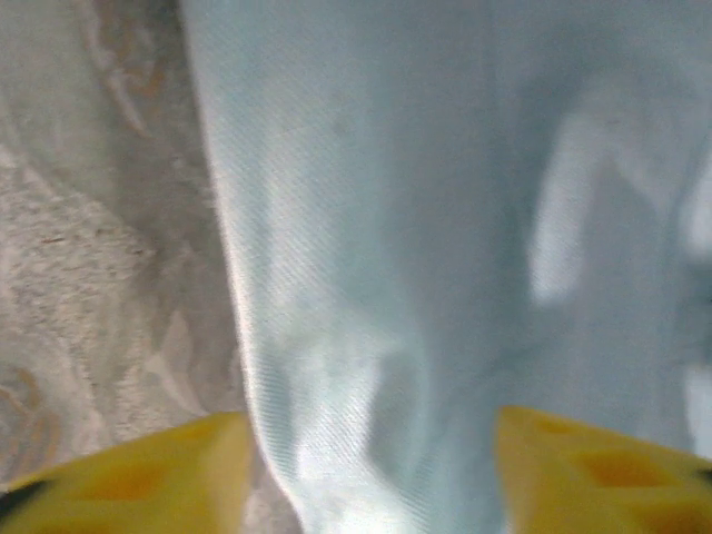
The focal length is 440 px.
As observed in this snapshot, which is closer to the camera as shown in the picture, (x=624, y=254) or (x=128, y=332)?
(x=128, y=332)

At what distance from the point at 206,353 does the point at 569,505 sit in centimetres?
10.0

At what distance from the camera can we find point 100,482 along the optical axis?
6.7cm

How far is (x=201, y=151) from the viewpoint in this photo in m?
0.118

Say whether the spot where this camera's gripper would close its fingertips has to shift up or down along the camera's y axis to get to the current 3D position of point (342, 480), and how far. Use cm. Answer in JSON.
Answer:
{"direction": "down", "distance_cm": 2.3}

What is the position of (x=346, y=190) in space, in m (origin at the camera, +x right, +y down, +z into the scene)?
(-0.003, -0.018, 0.102)

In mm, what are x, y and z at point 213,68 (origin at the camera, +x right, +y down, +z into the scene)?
(-32, -43, 93)

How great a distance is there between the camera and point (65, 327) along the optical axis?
10.9 centimetres

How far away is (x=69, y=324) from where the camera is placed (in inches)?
4.30

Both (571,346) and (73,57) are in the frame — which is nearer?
(73,57)

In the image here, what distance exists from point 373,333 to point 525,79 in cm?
9.4

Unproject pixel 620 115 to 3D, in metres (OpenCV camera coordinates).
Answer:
(0.087, -0.051, 0.145)

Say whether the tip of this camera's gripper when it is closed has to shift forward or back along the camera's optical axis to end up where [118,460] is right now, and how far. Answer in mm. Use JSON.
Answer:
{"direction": "back", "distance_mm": 22}

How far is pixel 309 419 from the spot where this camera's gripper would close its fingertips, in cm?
2.5

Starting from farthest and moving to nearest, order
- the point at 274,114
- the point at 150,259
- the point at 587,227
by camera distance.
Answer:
the point at 587,227 > the point at 150,259 > the point at 274,114

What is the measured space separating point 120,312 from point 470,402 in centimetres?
10.7

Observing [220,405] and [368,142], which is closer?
[368,142]

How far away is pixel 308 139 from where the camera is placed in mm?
97

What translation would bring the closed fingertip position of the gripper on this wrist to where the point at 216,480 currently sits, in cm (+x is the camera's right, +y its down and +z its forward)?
(-2.7, 0.2, -1.7)

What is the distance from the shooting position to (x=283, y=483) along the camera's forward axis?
12.2 centimetres

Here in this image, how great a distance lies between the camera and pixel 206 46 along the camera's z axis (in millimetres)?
93

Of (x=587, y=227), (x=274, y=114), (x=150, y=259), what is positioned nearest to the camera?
(x=274, y=114)

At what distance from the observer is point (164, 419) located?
0.124 metres

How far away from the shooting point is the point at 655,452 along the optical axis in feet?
0.222

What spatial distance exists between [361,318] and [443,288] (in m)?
0.032

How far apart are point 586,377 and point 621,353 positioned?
1.01 inches
